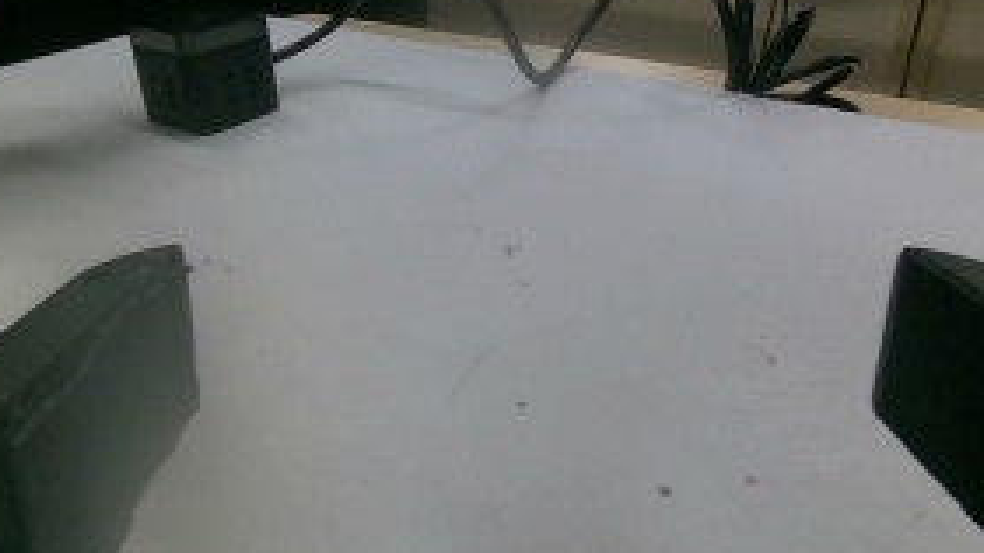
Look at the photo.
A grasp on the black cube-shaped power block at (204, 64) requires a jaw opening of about 7.3 cm.
